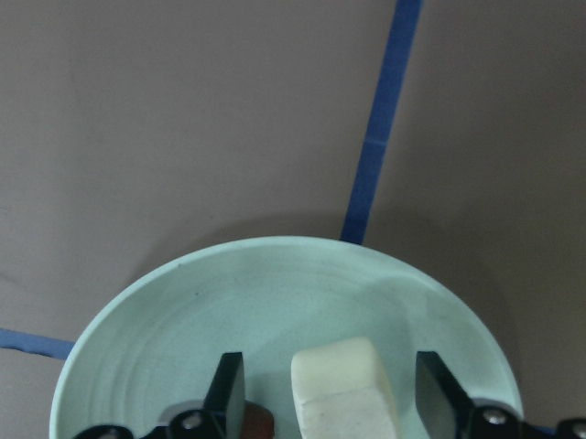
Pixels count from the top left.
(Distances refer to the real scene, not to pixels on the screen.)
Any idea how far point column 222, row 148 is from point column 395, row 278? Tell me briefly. Straight-line distance, point column 222, row 148 to point column 395, row 278: 87mm.
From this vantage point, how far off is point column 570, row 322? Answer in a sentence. From the viewpoint of this photo, point column 570, row 322 is 192mm away.
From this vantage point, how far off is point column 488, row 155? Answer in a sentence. In this image, the depth of point column 488, row 155 is roughly 175mm.
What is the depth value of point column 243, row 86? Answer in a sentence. Seen from the camera, point column 243, row 86 lies at a depth of 168mm.
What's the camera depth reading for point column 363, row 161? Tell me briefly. The scene depth at point column 363, row 161 is 175mm.
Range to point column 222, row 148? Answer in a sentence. The distance from the camera to point column 222, row 148 comes out to 174mm.
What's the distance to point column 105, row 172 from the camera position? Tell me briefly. Point column 105, row 172 lies at roughly 176mm from the camera.
